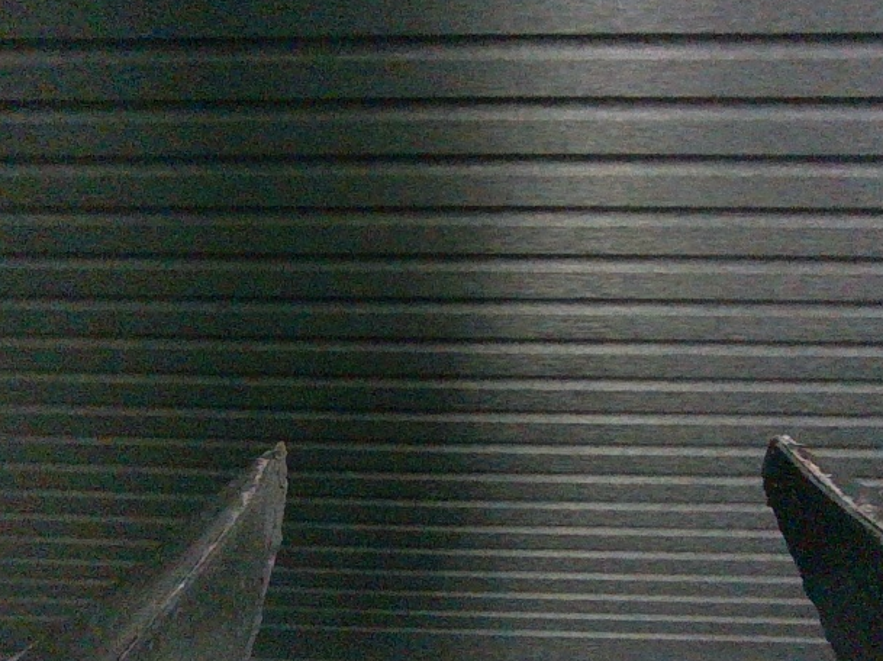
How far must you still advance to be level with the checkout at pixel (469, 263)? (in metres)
~0.181m.
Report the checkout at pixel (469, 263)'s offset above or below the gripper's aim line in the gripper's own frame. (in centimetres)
Down: 4.1cm.
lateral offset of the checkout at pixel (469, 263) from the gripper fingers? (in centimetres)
Left: 1.1cm.
